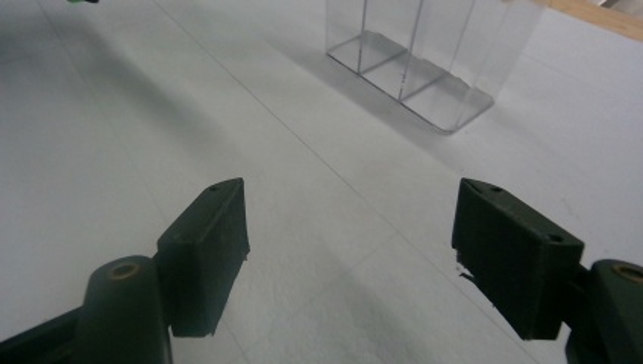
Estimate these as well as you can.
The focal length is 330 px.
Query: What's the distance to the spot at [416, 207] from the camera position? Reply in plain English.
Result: 0.181m from the camera.
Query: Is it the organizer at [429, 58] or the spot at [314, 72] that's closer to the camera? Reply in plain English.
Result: The nearer one is the organizer at [429, 58].
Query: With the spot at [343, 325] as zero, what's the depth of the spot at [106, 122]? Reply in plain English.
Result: About 0.078m.
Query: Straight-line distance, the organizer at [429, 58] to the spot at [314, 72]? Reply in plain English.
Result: I'd say 0.095m.
